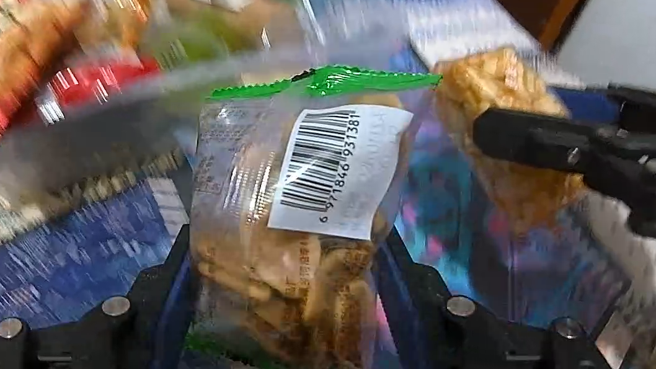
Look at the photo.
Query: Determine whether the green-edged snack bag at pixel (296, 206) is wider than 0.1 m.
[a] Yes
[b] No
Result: [b] No
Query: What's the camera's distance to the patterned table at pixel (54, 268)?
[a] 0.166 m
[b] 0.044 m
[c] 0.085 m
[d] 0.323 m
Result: [a] 0.166 m
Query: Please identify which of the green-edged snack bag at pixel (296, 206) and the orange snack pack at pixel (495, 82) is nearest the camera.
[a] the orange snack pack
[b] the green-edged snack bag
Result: [b] the green-edged snack bag
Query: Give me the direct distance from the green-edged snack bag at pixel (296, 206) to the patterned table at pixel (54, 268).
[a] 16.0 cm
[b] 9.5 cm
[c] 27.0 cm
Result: [a] 16.0 cm
